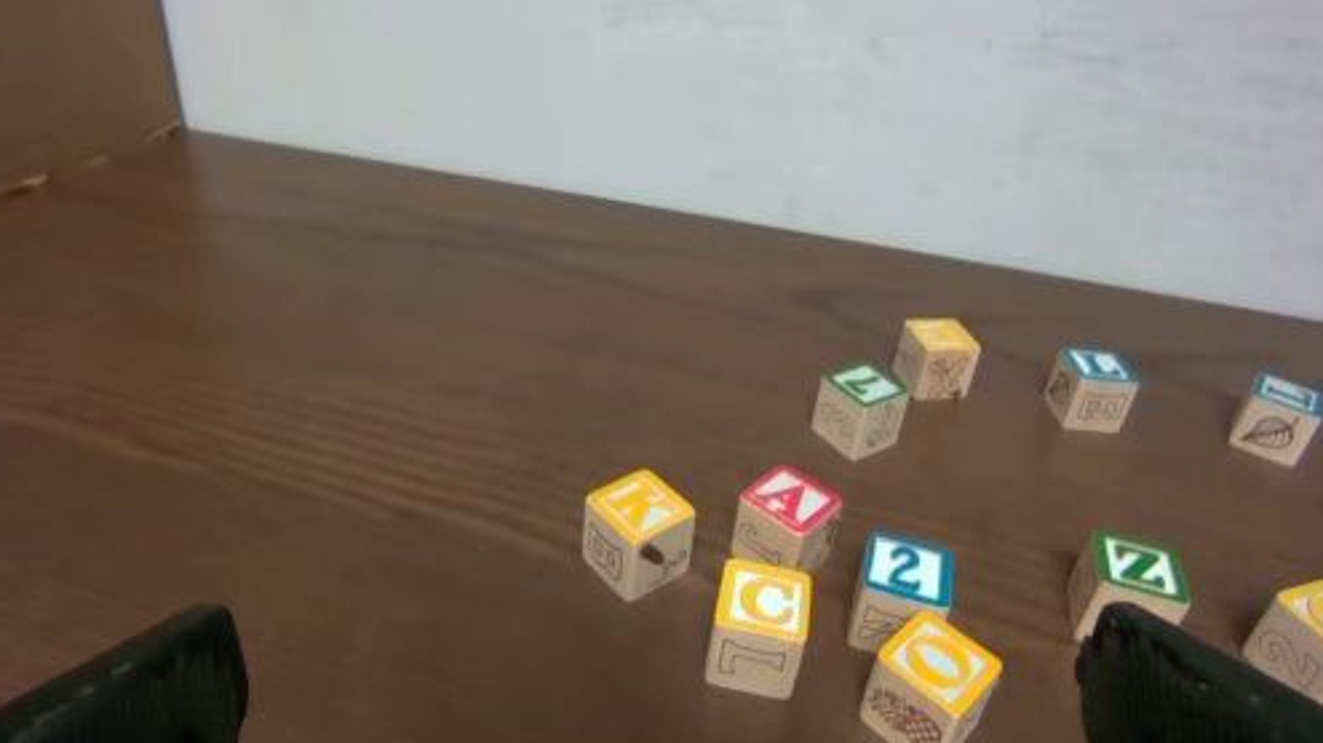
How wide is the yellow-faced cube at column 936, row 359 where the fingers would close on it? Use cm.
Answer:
Approximately 4.0 centimeters.
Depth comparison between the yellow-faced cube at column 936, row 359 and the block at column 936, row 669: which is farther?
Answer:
The yellow-faced cube.
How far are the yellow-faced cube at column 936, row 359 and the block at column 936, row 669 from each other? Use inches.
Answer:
Approximately 7.8 inches.
